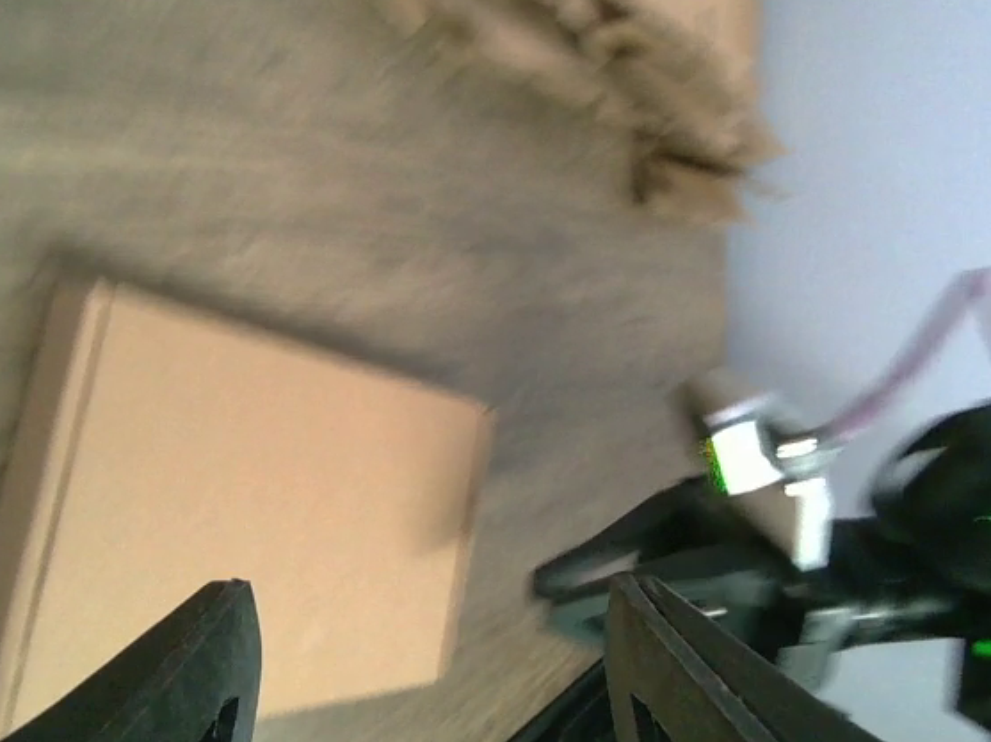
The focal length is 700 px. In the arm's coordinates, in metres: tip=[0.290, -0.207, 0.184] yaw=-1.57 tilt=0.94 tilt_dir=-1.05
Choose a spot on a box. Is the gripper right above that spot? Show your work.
Box: at (242, 499)
Where the gripper would land: (15, 484)
Offset right in the image ~ 0.067 m
Offset up in the image ~ -0.014 m
Image right, in the arm's axes = (cos(yaw), sin(yaw)) = (cos(-1.57), sin(-1.57)) = (0.001, -1.000)
Image up, in the arm's axes = (-sin(yaw), cos(yaw)) = (1.000, 0.001)
Move = offset right * image right + offset up * image up = 0.067 * (0.001, -1.000) + (-0.014) * (1.000, 0.001) = (-0.014, -0.067) m
Target = tip + move = (0.290, -0.207) + (-0.014, -0.067) = (0.276, -0.274) m
Distance to move = sqrt((-0.014)**2 + (-0.067)**2) = 0.068 m
Lined up (within 0.02 m)? 0.068 >= 0.02, so no
